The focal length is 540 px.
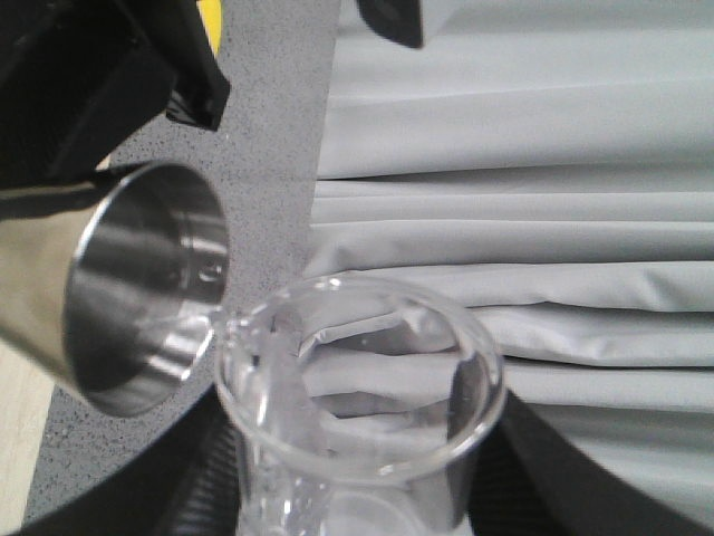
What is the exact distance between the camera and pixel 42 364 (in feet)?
0.287

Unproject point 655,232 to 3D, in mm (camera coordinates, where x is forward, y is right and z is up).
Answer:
(509, 272, 22)

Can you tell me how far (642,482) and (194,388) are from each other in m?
0.377

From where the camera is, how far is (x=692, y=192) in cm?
51.8

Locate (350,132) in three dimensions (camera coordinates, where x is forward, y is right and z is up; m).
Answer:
(0.645, -0.012, 0.146)

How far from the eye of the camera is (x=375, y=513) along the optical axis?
9.4cm

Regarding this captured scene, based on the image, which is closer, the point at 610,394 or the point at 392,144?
the point at 610,394

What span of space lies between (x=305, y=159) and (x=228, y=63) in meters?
0.176

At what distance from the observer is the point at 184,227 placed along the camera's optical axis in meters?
0.114

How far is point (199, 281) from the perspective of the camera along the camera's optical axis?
11.8 centimetres

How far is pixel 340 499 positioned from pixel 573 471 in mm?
37

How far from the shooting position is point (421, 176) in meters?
0.631

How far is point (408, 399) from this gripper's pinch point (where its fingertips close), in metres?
0.010

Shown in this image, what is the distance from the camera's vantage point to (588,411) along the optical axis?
0.500 m

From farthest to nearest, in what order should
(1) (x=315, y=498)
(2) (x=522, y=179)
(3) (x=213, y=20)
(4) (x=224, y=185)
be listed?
(2) (x=522, y=179)
(4) (x=224, y=185)
(3) (x=213, y=20)
(1) (x=315, y=498)

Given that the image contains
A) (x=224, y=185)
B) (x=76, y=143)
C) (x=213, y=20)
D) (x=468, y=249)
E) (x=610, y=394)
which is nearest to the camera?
(x=76, y=143)

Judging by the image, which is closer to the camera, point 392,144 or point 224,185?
point 224,185

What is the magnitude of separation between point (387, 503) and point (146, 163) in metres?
0.069

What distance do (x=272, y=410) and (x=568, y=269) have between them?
47.0 cm

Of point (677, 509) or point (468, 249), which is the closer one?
point (677, 509)

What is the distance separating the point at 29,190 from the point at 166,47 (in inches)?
2.51

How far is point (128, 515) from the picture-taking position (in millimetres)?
65

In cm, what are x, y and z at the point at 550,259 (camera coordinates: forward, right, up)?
(54.6, 18.9, -0.3)

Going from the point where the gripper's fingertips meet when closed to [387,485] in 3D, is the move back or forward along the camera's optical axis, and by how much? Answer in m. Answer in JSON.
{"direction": "back", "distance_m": 0.037}

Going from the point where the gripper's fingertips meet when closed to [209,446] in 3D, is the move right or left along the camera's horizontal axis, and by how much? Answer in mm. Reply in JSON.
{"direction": "left", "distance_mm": 24}

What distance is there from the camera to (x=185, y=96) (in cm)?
18.2

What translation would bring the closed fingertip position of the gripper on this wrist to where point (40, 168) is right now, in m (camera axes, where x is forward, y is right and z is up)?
(0.000, -0.069, 0.051)
